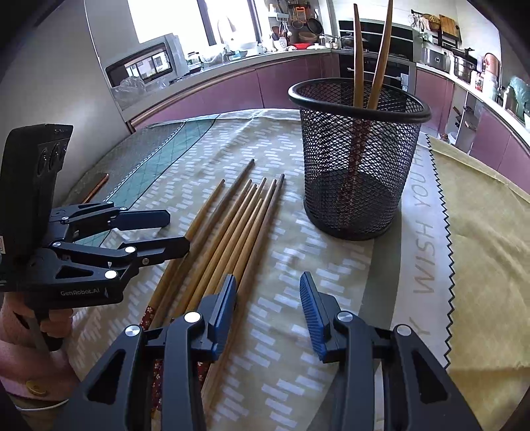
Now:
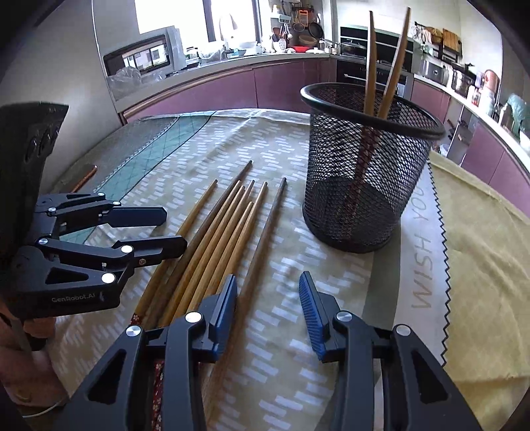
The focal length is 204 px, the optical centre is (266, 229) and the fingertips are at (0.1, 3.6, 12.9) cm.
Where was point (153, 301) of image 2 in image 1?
[165, 295]
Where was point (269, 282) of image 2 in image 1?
[272, 271]
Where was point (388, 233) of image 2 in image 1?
[388, 220]
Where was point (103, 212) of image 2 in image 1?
[111, 217]
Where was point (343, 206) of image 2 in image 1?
[340, 197]
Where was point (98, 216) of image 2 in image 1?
[107, 222]
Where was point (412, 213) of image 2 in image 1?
[413, 200]
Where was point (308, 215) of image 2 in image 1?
[308, 207]
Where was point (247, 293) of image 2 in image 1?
[249, 284]
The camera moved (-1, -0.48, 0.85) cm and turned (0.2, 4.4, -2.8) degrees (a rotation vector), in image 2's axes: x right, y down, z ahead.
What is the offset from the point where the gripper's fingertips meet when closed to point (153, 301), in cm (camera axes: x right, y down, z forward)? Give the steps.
In image 1: (165, 295)
Lens distortion: too large to triangulate
Depth ≈ 12.4 cm
Right of the camera ≈ -8.1 cm
Down from the camera ≈ 5.2 cm
Offset = (right, down, depth) - fingertips = (-8.1, 5.2, 12.4) - (0.1, 3.6, 12.9) = (-8.2, 1.6, -0.5) cm
Between the fingers? no
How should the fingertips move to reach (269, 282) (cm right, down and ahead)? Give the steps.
In image 1: (272, 271)
Lens distortion: small
Corrected for the turn = (272, 271) rotated by (-0.2, -4.4, 2.8) degrees = (254, 272)
Parallax in x = 254 - 269 = -15 px
Pixels from centre = 254 - 266 = -12 px
Depth = (focal length × move right - pixels from centre × move ahead) / parallax = (204 × (-1) - (-12) × 0.85) / (-15) = (-204 - (-10.2)) / (-15) = -193.8 / (-15) = 12.9 cm
Right of the camera = (x - centre x) × depth / focal length = (269 - 266) × 12.9 / 204 = 0.2 cm
Down from the camera = (y - centre y) × depth / focal length = (282 - 229) × 12.9 / 204 = 3.4 cm
Offset = (right, down, depth) - fingertips = (0.2, 3.4, 12.9) - (0.1, 3.6, 12.9) = (0.1, -0.2, 0.0) cm
Between the fingers? yes
